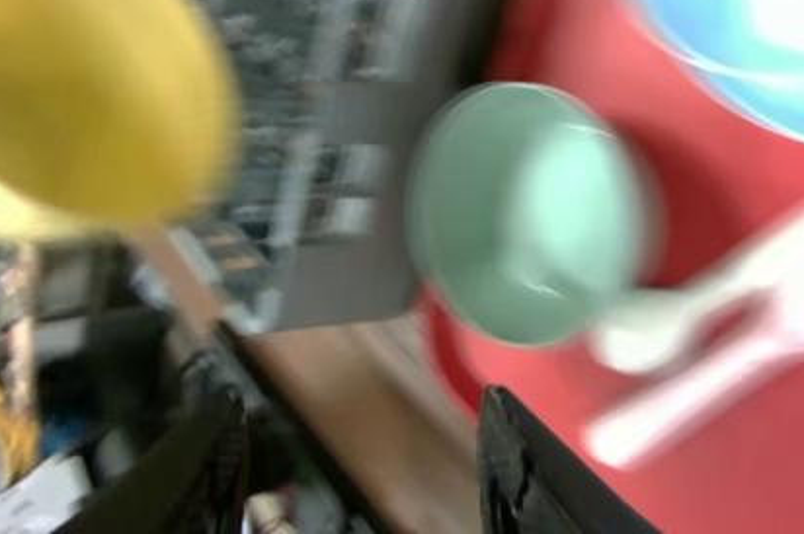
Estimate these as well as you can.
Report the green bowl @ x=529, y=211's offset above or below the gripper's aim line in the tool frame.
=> down 8 cm
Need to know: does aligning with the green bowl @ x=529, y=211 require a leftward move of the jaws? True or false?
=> false
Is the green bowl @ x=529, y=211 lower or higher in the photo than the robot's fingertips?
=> higher
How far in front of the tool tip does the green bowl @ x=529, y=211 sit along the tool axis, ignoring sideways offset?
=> 22 cm
